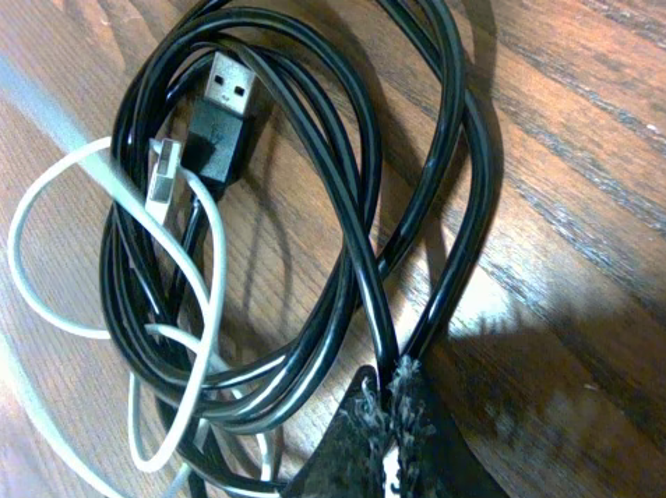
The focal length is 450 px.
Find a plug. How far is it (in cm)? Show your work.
Location: (222, 123)
Opposite edges: (207, 186), (238, 61)
Apparent size = √((238 - 207)² + (186 - 61)²) = 129 px
Actual size ≈ 3.4 cm
Depth = focal length × actual size / apparent size = 450 × 3.4 / 129 = 11.9 cm
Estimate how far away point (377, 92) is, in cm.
10.1
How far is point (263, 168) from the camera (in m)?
0.122
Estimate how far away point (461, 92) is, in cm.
8.5
